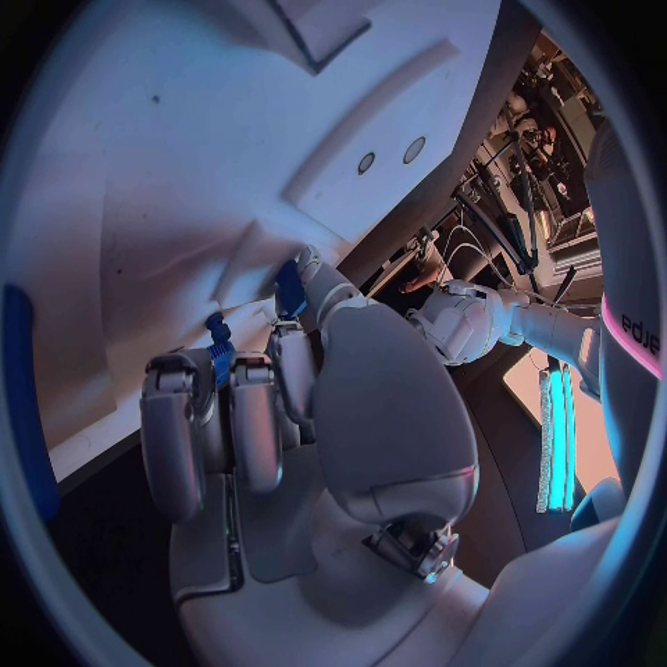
**Find the distance between the point at 334,161 and the camera. Use centimeters. Round it.**
7

**Need the closer of the point at 339,216 and the point at 277,167 to the camera.**
point at 277,167

**From the camera's point of view, how much farther is the point at 488,427 than the point at 213,311? Use centimeters. Round it.**
133

**Estimate the distance from the camera to the point at 171,324. Use centimeters. Round it.**
9

